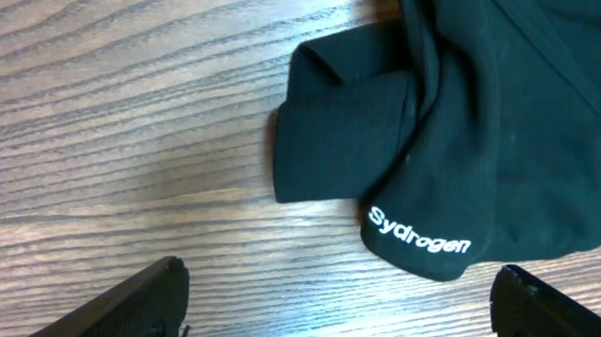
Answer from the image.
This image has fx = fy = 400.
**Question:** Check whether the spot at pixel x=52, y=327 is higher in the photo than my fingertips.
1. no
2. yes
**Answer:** 1

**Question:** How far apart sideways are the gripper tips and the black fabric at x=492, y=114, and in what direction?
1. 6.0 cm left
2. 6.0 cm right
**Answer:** 2

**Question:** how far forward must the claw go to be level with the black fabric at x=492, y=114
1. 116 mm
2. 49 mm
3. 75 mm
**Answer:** 3

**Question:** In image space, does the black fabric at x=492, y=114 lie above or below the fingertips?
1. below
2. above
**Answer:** 2

